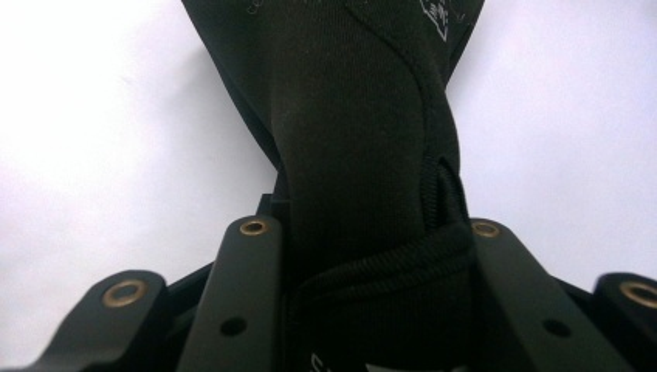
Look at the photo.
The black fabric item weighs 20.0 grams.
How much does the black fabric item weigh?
20.0 grams
how far away is the point located at (364, 155) from the camera in this shot
I need it in centimetres. Return JSON.
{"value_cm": 7.1}
distance camera the surface at (304, 265)
I need it in centimetres. Return JSON.
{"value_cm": 7.7}
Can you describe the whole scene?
A dark gripper with brass-coloured rings at its joints reaches in from the bottom of the view. Between its fingers is a black cloth item with stitched seams and some pale markings. The background is a plain, bright white surface.
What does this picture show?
A black fabric item with stitched seams sits between the dark fingers of a gripper, over a plain white surface.
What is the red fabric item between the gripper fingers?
The fabric item between the fingers is black, not red, and it looks like a piece of stitched cloth gear.
Depth estimate for the surface at (402, 75), please. I need it in centimetres. Return JSON.
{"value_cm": 7.4}
Determine whether the surface at (244, 55) is positioned at a distance of less than 5.4 cm from the camera. Return JSON.
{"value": false}
